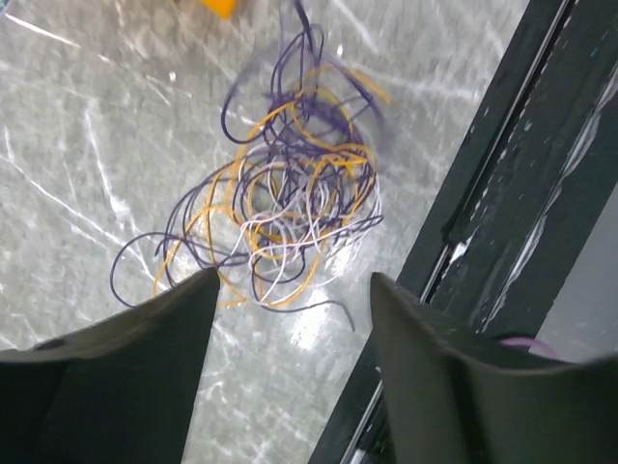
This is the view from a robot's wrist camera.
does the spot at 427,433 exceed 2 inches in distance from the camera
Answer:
Yep
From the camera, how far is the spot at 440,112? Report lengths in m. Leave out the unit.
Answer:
0.336
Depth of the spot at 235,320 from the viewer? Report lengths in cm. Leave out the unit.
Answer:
36.1
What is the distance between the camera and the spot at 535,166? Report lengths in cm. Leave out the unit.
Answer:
34.8
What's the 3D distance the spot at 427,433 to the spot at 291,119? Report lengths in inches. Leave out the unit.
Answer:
11.4
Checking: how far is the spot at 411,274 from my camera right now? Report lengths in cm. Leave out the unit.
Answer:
36.4
